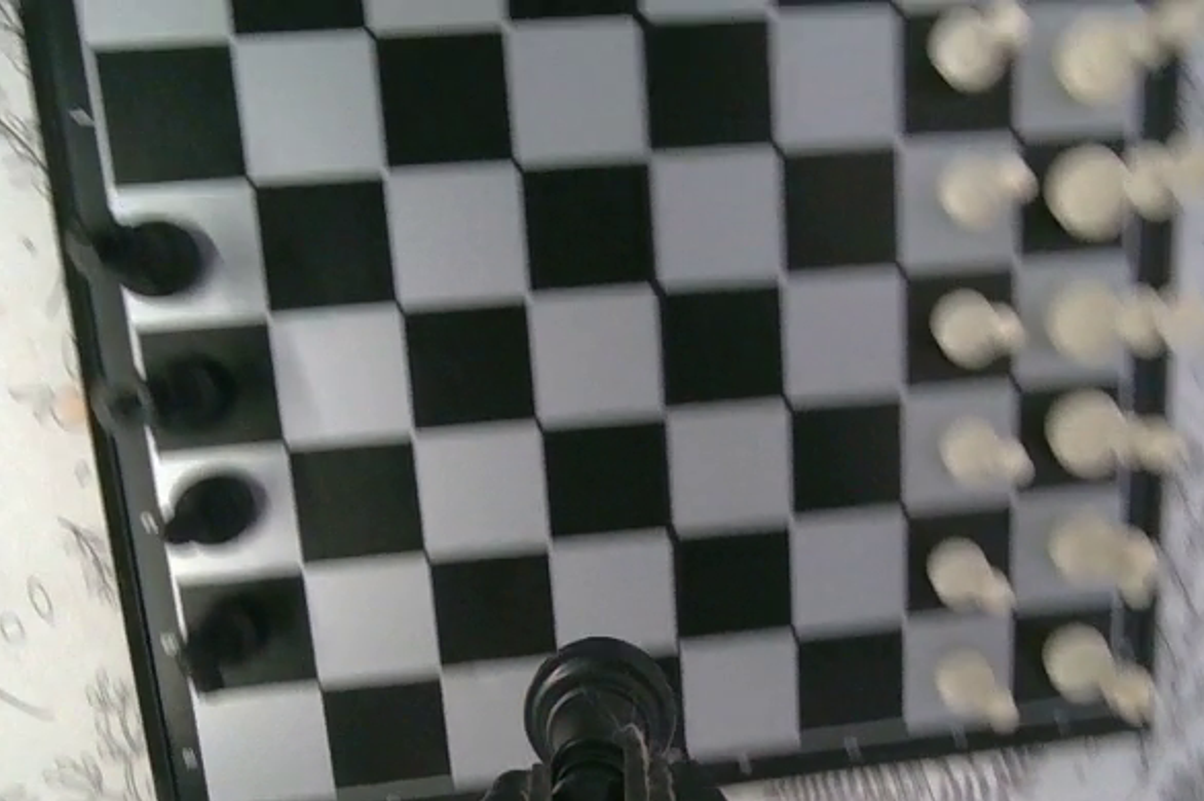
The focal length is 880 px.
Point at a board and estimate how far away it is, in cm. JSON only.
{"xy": [592, 255], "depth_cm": 21.9}
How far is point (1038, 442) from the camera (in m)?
0.239
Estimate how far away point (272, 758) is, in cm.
23.3
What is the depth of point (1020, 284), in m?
0.230
